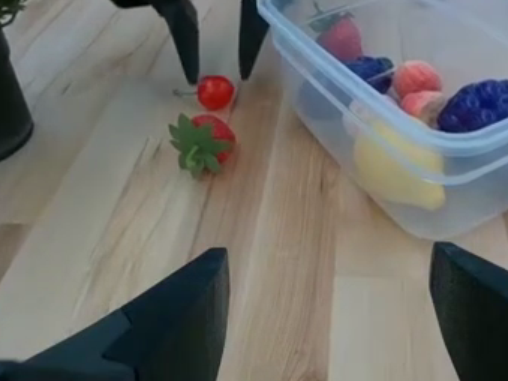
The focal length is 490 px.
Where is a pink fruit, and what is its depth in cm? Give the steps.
Location: (415, 74)
Edge pixels: (393, 81), (436, 73)
Apparent span = sqrt((436 - 393)**2 + (81 - 73)**2) = 44 px
Actual span ~ 2.7 cm
Distance from the camera = focal length * actual span / apparent span = 490 * 2.7 / 44 = 30.1 cm
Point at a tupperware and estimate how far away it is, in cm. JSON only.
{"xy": [438, 12], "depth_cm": 30.7}
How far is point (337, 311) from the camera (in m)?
0.227
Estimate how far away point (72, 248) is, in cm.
26.9
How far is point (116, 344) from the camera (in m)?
0.063
